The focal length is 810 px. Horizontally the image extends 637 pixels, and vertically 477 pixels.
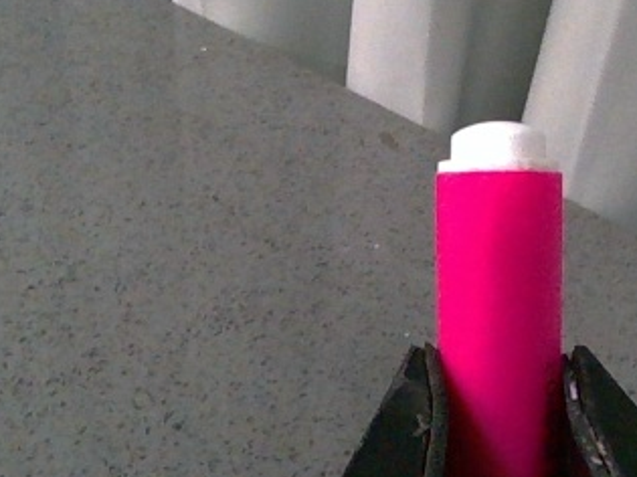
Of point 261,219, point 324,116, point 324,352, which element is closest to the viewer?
point 324,352

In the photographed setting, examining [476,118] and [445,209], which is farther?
[476,118]

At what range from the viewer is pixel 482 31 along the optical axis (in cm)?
45.4

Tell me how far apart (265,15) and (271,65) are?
0.153ft

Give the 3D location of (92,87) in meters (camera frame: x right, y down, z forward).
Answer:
(-0.134, -0.091, 0.495)

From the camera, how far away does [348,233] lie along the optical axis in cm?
40.7

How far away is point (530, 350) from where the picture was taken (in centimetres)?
8.8

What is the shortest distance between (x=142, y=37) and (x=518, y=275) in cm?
49.6

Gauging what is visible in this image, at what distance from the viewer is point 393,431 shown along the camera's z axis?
82mm

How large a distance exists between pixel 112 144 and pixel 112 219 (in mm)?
64

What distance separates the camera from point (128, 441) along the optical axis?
31.2 centimetres

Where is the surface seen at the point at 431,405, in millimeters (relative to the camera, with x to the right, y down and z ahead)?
(12, 17, 85)

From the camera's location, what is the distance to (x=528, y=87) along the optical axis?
0.450 metres

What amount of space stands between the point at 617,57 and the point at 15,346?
295 millimetres

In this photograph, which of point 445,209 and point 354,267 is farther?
point 354,267

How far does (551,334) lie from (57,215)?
353 mm

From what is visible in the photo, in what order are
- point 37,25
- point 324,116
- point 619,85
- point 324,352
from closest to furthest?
point 324,352, point 619,85, point 324,116, point 37,25

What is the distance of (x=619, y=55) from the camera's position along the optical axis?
1.194ft

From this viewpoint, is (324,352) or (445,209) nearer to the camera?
(445,209)

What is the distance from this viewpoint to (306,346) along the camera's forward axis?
35.0 cm

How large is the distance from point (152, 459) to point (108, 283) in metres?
0.097

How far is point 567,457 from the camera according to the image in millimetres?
80

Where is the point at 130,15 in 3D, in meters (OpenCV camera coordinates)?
(-0.128, -0.155, 0.565)
